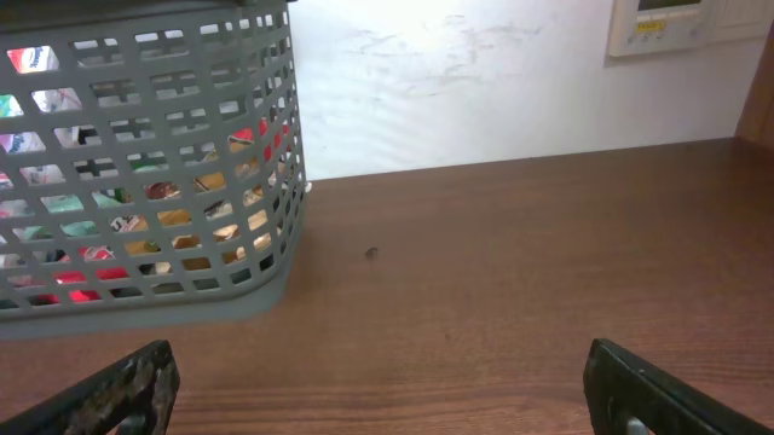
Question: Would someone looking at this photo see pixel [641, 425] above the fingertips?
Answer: no

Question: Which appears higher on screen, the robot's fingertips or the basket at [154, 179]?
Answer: the basket at [154, 179]

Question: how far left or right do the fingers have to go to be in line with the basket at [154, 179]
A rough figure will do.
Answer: left 16 cm

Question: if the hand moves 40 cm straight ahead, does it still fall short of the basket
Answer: no

